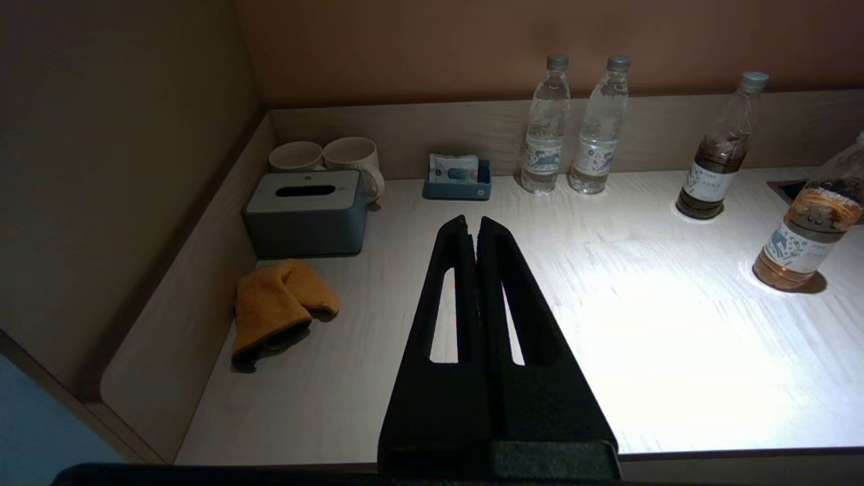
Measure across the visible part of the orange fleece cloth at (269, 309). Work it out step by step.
Real size ≈ 12.5 cm
Edge pixels: (237, 331), (319, 276)
Apparent size = sqrt((319 - 237)^2 + (331 - 276)^2) = 99 px
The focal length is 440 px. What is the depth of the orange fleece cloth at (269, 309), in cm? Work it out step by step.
Depth = focal length * real size / apparent size = 440 * 12.5 / 99 = 55.6 cm
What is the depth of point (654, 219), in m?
0.733
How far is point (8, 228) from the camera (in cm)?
29.9
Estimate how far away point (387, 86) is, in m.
0.737
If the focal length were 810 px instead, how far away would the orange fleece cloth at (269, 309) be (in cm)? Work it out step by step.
Depth = focal length * real size / apparent size = 810 * 12.5 / 99 = 102.3 cm
